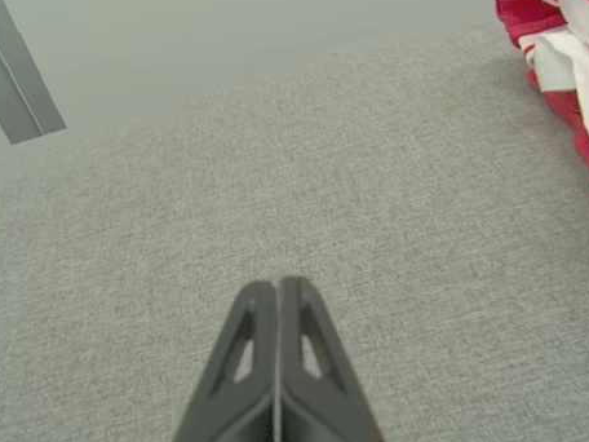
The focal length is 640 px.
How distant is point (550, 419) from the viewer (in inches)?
7.45

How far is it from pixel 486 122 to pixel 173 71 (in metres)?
0.51

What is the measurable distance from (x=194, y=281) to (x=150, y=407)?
6.2 centimetres

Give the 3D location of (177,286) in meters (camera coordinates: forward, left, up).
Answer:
(0.264, 0.049, -0.027)

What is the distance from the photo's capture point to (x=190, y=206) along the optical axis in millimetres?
309

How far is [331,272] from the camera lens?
252 millimetres

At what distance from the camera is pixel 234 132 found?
365 millimetres

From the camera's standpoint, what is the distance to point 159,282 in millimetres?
267

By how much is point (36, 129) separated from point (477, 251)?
661mm

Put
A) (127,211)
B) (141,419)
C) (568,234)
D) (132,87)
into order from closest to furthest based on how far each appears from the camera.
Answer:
(141,419), (568,234), (127,211), (132,87)

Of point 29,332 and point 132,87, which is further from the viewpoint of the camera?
point 132,87

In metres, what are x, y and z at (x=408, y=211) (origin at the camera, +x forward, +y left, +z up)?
(0.271, -0.047, 0.004)

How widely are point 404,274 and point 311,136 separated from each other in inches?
4.74

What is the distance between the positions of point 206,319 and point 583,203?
15.3cm

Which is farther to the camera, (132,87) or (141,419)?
(132,87)

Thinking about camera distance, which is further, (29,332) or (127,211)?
(127,211)

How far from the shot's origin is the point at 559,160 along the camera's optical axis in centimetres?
27.8

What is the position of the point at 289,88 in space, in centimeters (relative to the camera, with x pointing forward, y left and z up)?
(40.3, 0.4, 8.2)

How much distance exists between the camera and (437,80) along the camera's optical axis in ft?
1.19

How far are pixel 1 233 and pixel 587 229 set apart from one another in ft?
0.91

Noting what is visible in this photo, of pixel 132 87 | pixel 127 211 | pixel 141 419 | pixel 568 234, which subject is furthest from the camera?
pixel 132 87

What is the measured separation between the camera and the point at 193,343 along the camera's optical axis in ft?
0.78

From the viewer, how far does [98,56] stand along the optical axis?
72.6 cm
